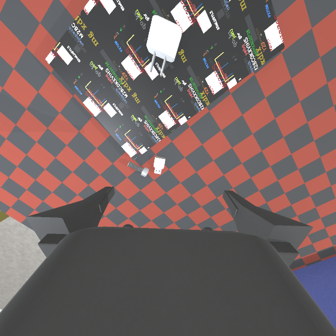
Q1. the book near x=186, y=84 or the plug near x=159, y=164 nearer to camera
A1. The book is the nearer one.

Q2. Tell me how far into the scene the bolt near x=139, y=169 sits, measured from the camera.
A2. That's 21.1 centimetres.

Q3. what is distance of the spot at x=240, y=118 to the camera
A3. I'd say 18.7 centimetres.

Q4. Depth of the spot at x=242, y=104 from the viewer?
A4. The camera is 17.9 centimetres from the spot at x=242, y=104.

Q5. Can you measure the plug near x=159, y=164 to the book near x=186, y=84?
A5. 12.0 centimetres

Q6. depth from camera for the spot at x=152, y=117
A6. Maybe 17.4 centimetres.

